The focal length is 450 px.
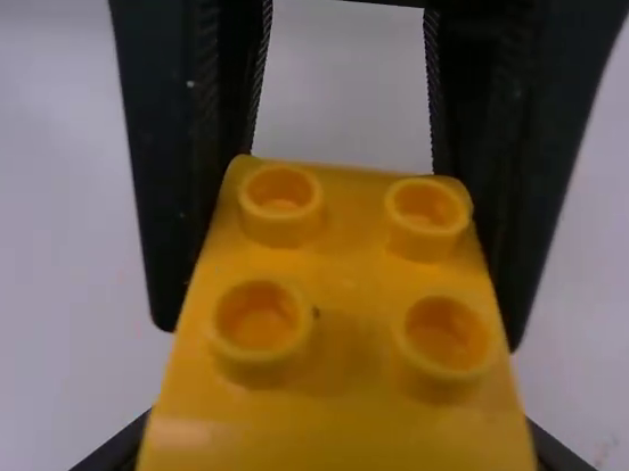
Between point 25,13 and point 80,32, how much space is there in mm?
40

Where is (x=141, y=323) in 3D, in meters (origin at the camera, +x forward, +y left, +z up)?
(0.120, 0.046, -0.024)

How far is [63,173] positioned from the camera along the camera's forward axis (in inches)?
6.24

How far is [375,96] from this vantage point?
0.179 m

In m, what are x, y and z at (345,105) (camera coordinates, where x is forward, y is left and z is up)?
(0.176, -0.012, 0.051)

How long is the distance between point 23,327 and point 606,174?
0.605 ft

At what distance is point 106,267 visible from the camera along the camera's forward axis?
0.434ft

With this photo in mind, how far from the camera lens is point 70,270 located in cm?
13.2

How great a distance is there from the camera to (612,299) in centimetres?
11.7

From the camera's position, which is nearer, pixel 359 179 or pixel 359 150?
pixel 359 179

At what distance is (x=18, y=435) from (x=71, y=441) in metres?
0.013

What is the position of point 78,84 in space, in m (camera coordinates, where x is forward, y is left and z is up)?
(0.192, 0.099, 0.063)

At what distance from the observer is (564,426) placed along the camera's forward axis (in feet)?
0.317

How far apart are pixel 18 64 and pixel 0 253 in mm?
111

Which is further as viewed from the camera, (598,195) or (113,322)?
(598,195)

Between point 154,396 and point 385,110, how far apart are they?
0.128 meters

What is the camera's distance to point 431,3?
87 millimetres

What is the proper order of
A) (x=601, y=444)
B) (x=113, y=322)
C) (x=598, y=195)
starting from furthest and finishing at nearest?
(x=598, y=195), (x=113, y=322), (x=601, y=444)

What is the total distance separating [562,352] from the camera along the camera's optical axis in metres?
0.108

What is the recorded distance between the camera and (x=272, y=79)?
18.9 cm

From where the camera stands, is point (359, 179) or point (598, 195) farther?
point (598, 195)

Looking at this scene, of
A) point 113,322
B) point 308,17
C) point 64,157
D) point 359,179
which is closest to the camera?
point 359,179
